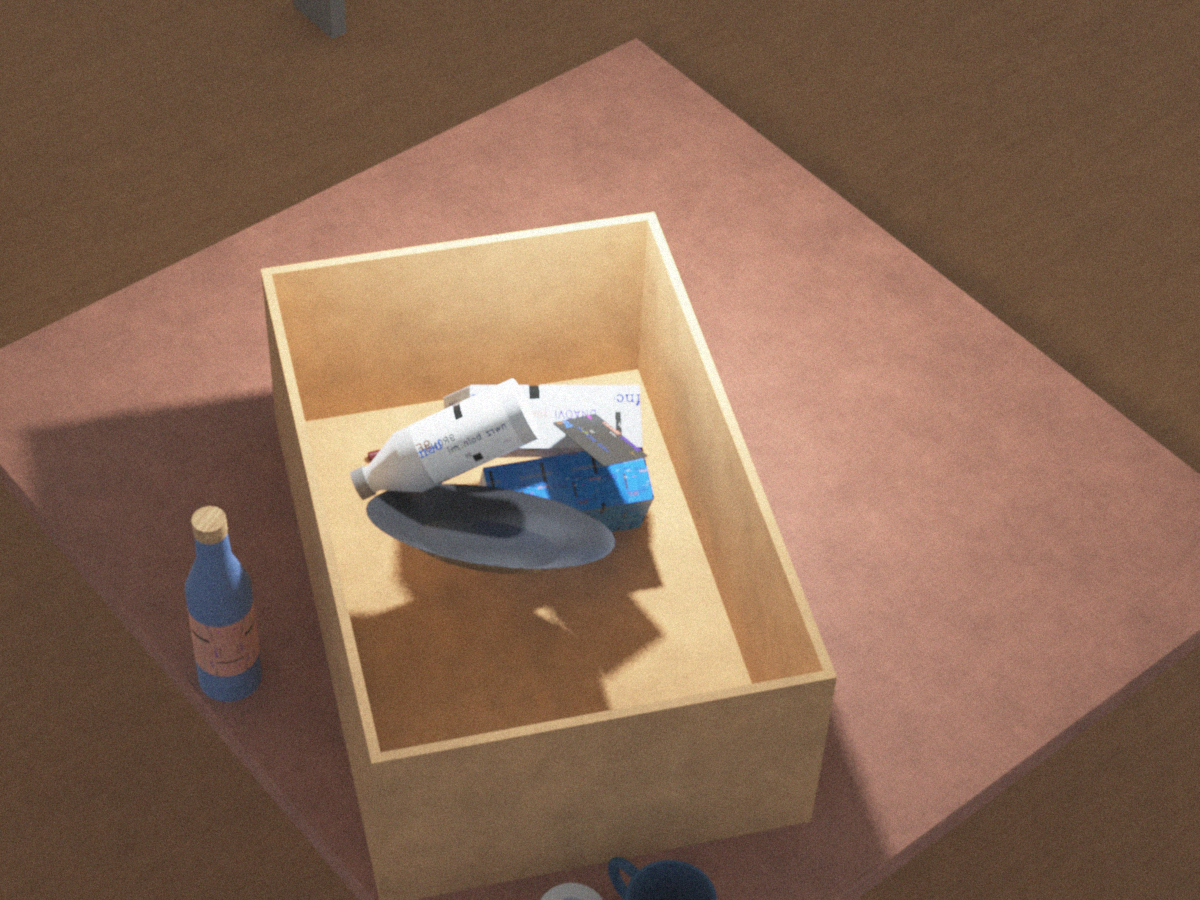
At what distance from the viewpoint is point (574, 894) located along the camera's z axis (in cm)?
207.9

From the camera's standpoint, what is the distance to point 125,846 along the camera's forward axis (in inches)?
118.40

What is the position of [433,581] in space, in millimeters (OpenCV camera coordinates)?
(-165, 130, 2333)

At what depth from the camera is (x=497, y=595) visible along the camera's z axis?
7.624 feet

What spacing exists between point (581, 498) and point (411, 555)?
0.190 m

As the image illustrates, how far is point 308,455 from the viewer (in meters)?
2.149

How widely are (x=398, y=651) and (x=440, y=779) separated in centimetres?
32.4

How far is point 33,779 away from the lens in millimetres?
3071

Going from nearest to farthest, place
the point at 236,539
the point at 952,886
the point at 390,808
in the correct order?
the point at 390,808 → the point at 236,539 → the point at 952,886

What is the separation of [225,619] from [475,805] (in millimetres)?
307

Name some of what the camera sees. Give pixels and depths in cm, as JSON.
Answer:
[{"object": "card", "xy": [600, 439], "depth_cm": 225.7}, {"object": "bottle", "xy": [221, 613], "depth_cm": 213.1}]

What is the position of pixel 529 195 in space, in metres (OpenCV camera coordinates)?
(-0.082, -0.295, 2.728)

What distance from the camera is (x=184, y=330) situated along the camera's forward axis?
2561mm

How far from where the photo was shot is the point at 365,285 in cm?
235.0

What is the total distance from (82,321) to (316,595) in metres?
0.496

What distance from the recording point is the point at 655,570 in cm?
235.2

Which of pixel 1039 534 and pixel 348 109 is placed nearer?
pixel 1039 534

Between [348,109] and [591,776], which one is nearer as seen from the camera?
[591,776]
